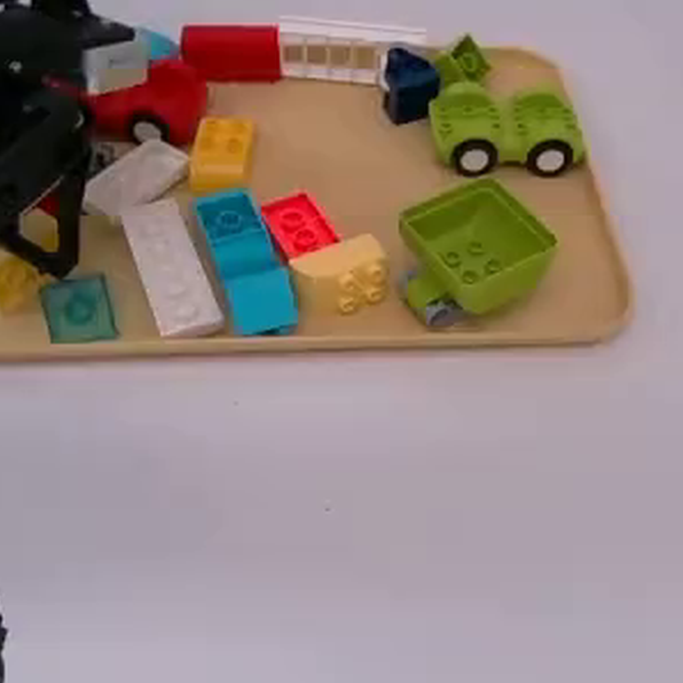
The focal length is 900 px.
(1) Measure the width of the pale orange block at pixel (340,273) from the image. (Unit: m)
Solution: 0.047 metres.
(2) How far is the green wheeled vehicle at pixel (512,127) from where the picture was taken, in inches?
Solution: 22.3 inches.
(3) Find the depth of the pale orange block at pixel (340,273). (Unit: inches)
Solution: 18.0 inches.
